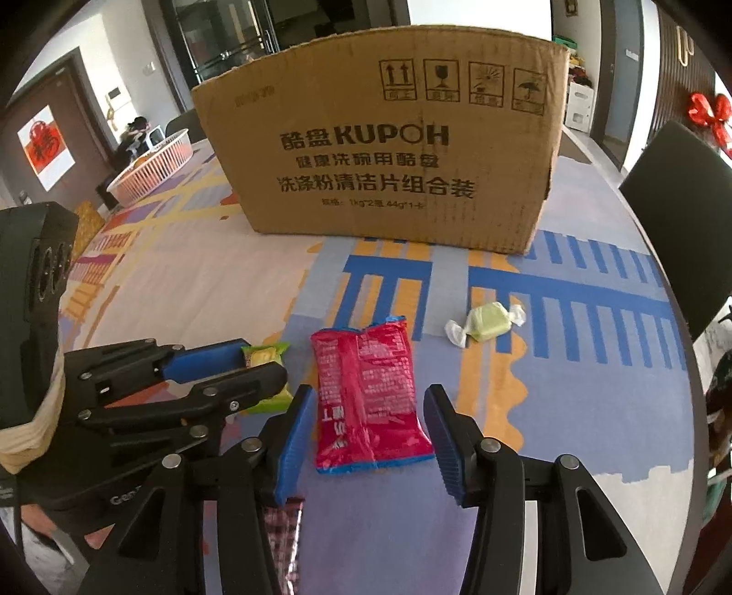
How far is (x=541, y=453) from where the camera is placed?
11.2cm

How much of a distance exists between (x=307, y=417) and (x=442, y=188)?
142mm

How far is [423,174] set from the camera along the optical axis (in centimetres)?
14.8

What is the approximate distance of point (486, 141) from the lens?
4.61 inches

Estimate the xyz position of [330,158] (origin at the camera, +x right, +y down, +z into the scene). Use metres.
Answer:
(-0.024, -0.096, 0.154)

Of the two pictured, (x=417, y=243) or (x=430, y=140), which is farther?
(x=417, y=243)

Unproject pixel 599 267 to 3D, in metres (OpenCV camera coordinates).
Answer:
(0.180, -0.037, 0.166)

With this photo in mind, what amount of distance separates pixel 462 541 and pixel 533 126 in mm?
203

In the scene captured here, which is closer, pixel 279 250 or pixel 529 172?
pixel 529 172

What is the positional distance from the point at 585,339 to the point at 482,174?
0.119 metres

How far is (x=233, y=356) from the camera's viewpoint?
0.500ft

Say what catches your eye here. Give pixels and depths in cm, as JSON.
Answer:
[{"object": "cardboard box", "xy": [379, 137], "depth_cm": 13.3}]

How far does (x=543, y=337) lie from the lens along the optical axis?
146mm

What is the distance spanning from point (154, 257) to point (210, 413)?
28.8 centimetres

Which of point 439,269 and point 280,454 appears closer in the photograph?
point 280,454

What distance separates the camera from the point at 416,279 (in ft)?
0.604

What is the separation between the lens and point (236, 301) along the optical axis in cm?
20.0

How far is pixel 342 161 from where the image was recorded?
0.154 metres
